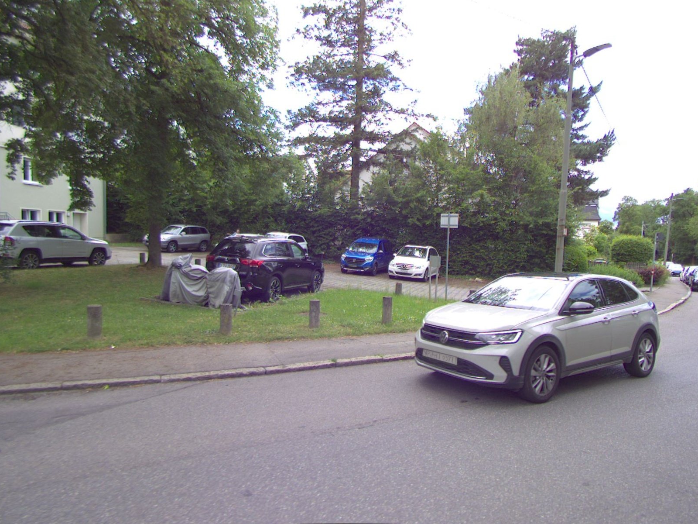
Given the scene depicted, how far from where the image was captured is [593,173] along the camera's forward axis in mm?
32298

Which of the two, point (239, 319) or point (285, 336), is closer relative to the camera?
point (285, 336)

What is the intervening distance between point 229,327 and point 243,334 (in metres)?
0.40

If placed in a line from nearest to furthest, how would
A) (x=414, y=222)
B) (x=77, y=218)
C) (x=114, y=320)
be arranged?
(x=114, y=320) → (x=414, y=222) → (x=77, y=218)

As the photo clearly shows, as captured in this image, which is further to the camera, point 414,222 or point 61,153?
point 414,222

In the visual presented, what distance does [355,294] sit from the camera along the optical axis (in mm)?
12969

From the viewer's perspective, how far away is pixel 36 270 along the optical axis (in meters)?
13.0

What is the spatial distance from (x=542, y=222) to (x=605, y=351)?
16576mm

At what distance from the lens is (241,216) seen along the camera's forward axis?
2832 centimetres

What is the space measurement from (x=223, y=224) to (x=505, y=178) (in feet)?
62.4

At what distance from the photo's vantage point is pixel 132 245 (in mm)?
27031

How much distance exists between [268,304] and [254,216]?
18.8 metres

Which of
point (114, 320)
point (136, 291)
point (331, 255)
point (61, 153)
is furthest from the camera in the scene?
point (331, 255)

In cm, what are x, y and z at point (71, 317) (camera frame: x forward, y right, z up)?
(788, -507, -98)

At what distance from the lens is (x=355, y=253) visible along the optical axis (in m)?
20.4

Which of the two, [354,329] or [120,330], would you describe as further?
[354,329]

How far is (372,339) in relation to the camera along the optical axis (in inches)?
313

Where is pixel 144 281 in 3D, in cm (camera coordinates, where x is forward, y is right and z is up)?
(1276, -607, -55)

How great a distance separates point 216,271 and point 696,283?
1166 inches

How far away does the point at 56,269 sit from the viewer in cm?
1354

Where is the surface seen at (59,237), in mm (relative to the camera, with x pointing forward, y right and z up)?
(15274, -10250, 836)

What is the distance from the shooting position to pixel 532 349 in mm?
5030

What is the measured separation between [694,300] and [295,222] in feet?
67.2
